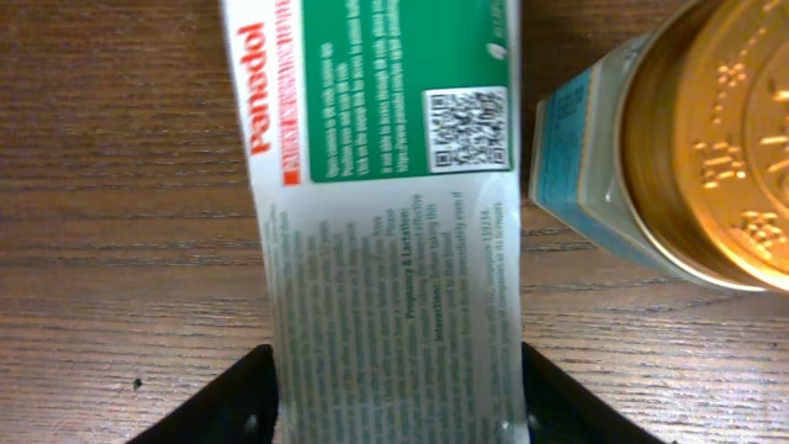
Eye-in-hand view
Input: Would the claim 'the packet near [376, 80] sits to the left of the gold-lidded jar from the camera's view' be a mistake?
[A] yes
[B] no
Output: [B] no
Input: Dragging a cursor across the photo from the right edge to the left edge, which would it pass first, the gold-lidded jar or the packet near [376, 80]?
[A] the packet
[B] the gold-lidded jar
Output: [B] the gold-lidded jar
